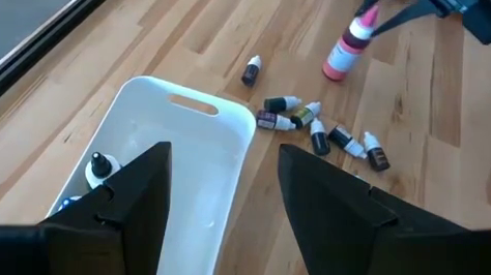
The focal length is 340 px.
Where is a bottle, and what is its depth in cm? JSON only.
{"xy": [353, 42], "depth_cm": 42.6}
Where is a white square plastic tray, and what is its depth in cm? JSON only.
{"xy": [146, 120], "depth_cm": 39.7}
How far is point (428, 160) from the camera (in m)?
0.42
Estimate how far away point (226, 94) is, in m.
0.45
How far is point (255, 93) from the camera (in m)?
0.46
